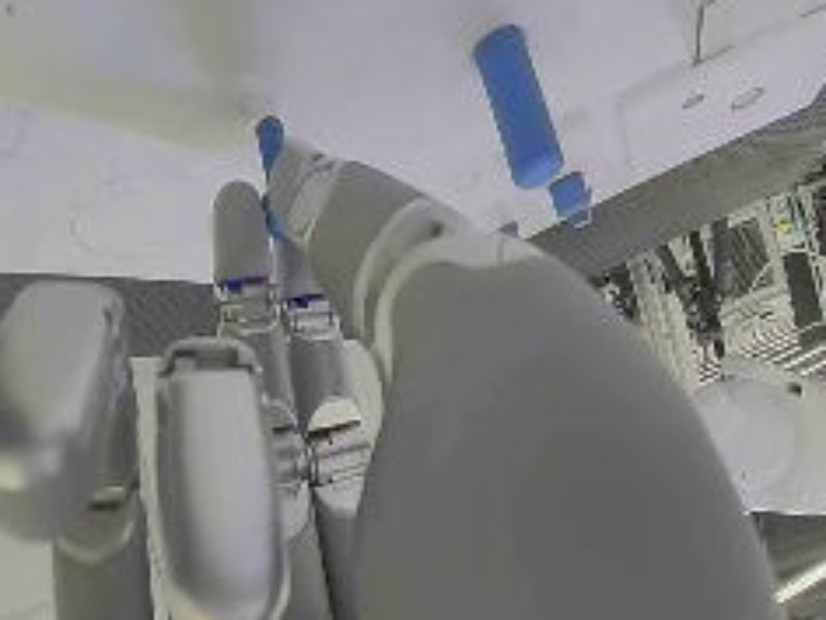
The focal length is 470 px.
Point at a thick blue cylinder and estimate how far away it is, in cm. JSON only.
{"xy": [526, 127], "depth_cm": 12.4}
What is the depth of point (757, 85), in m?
0.21
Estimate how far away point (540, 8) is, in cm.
13.0
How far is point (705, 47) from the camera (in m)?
0.14
